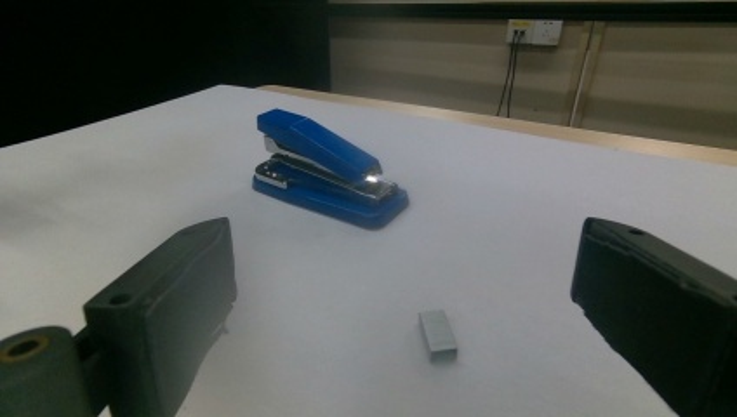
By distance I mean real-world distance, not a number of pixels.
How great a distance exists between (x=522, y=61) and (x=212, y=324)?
1495 millimetres

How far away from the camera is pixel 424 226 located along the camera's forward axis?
0.864 feet

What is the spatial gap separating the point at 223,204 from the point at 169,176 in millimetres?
90

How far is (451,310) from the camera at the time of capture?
19.8cm

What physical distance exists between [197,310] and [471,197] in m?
0.248

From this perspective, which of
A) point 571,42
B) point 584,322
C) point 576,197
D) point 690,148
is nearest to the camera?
point 584,322

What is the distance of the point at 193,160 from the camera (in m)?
0.383

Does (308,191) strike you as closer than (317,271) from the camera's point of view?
No

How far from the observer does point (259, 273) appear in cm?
23.1

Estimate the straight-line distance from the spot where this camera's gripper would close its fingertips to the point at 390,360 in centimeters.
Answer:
8.9

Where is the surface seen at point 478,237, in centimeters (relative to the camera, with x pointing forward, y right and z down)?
(25.0, 7.3, 1.9)

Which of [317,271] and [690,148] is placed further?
[690,148]

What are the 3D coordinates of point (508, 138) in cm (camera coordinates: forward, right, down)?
(38.8, 14.4, -7.2)

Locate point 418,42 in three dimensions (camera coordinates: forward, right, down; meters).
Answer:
(1.477, 0.196, -0.648)

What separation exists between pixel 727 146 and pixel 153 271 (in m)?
1.627

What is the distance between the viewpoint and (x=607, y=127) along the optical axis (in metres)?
1.320

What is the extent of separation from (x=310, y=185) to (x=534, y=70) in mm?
1312

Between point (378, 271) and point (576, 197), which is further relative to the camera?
point (576, 197)

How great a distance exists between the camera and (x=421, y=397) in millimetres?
159

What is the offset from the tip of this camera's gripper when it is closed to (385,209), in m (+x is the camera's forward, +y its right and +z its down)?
(0.154, 0.003, -0.005)

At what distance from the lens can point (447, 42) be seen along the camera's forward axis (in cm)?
142.4

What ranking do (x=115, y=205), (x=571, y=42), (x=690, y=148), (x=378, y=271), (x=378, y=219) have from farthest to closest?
(x=571, y=42), (x=690, y=148), (x=115, y=205), (x=378, y=219), (x=378, y=271)

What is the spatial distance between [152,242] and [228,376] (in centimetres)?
13.9

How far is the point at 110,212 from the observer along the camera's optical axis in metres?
0.304

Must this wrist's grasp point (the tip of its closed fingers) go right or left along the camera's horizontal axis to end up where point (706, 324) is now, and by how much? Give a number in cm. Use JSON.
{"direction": "right", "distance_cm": 4.2}

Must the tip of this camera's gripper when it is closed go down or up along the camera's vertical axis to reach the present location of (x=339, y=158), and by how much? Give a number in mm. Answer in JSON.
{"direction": "up", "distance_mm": 42}

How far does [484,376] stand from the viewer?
0.165 metres
